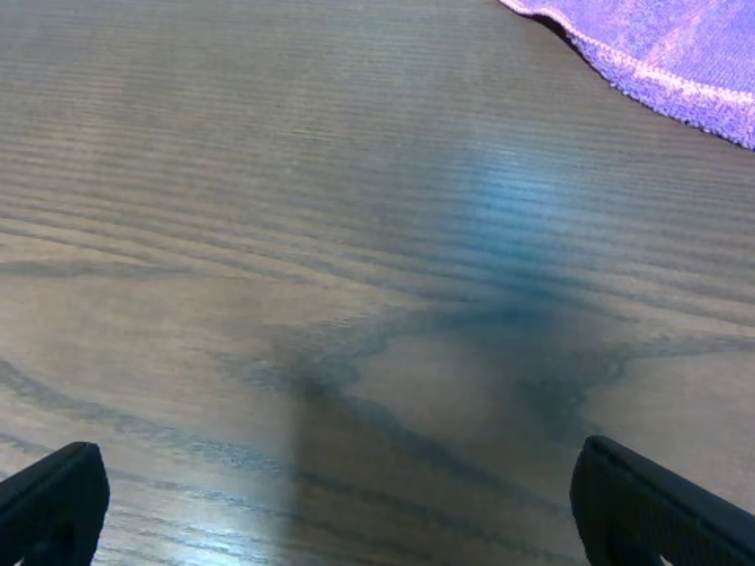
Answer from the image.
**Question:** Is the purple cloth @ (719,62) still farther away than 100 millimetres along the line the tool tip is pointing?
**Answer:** yes

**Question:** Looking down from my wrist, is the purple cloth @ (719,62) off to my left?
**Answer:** no

